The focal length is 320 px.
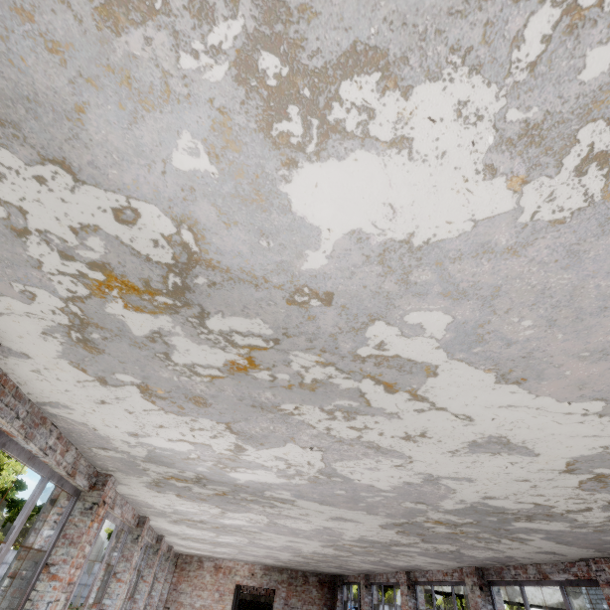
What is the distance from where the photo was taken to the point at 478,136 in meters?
1.07

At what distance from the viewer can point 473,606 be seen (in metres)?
9.33

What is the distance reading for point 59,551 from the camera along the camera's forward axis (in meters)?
4.54

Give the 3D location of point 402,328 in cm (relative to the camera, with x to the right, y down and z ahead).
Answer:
(56, 13, 183)

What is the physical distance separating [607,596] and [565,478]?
19.1 ft

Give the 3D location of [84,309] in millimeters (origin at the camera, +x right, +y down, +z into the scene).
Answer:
(-1383, 27, 1981)

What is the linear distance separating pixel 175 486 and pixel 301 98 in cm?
626

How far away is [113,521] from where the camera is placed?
6862 millimetres

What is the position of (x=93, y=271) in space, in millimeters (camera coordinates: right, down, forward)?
(-1152, -182, 1721)

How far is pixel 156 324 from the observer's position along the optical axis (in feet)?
6.65

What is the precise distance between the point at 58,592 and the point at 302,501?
353 centimetres

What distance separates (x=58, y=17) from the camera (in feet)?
3.06

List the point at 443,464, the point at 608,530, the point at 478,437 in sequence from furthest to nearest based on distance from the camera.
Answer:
1. the point at 608,530
2. the point at 443,464
3. the point at 478,437

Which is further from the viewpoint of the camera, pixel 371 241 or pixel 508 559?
pixel 508 559

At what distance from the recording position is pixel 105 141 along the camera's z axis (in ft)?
3.91

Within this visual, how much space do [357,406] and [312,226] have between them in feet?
5.73

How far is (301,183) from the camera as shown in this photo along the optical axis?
4.08 feet

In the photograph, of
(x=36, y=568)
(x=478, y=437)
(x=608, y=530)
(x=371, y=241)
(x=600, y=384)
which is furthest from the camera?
(x=608, y=530)

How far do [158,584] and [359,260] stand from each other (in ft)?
63.0

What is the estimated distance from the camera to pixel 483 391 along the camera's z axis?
2255 millimetres

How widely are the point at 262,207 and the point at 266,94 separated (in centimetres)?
41

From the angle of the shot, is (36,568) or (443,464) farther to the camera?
(36,568)

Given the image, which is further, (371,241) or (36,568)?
(36,568)
